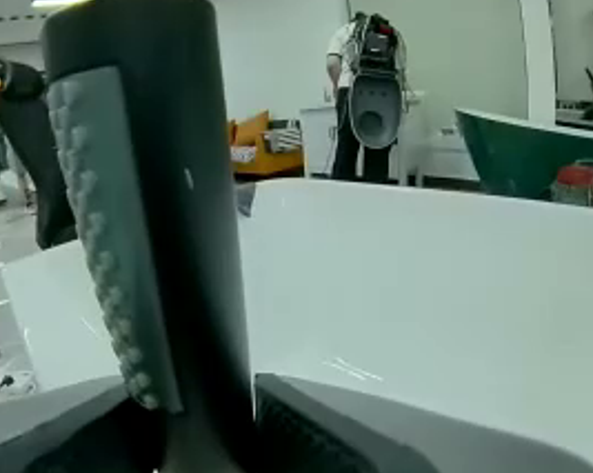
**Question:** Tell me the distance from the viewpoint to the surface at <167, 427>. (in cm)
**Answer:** 7.3 centimeters

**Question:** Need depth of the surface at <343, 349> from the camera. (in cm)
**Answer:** 60.4 centimeters

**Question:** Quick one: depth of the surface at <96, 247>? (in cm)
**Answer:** 5.8 centimeters

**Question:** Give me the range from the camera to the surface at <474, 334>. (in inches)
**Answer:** 21.0 inches

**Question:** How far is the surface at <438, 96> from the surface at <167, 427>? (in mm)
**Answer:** 3374 millimeters

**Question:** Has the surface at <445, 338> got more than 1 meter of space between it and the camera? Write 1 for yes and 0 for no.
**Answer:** 0

